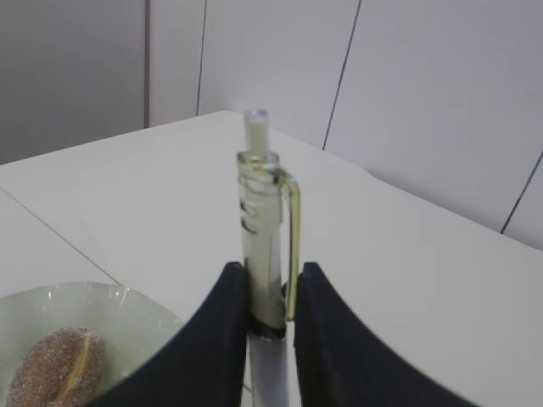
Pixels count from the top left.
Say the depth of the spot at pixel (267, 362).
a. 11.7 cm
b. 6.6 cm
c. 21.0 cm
a
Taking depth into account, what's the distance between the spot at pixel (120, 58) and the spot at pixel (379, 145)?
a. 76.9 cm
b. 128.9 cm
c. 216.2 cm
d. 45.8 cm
a
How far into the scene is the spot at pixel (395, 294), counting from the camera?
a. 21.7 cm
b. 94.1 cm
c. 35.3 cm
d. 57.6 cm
d
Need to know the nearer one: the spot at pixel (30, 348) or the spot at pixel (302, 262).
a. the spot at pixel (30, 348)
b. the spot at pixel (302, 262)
a
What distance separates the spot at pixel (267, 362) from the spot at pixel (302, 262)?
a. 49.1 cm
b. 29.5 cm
a
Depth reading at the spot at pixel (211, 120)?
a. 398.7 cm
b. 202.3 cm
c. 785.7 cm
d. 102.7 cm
d
